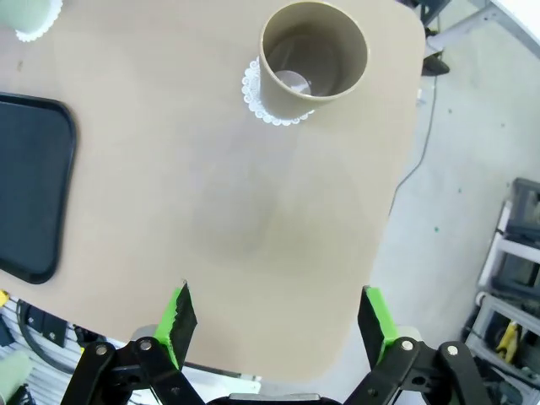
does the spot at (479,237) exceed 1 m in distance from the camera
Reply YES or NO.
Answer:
YES.
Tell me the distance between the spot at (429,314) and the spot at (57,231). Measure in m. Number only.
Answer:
1.58
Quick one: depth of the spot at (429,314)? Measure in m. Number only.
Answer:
1.37
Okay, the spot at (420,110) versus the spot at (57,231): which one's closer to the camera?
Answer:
spot at (57,231)
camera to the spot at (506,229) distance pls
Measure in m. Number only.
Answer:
1.37
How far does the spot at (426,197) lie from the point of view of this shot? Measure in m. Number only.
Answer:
1.28
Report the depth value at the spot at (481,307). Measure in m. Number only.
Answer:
1.39
